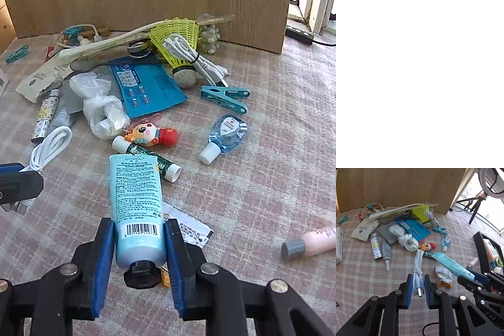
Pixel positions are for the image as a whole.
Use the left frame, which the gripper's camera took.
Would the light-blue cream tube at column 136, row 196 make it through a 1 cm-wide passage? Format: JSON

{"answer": false}

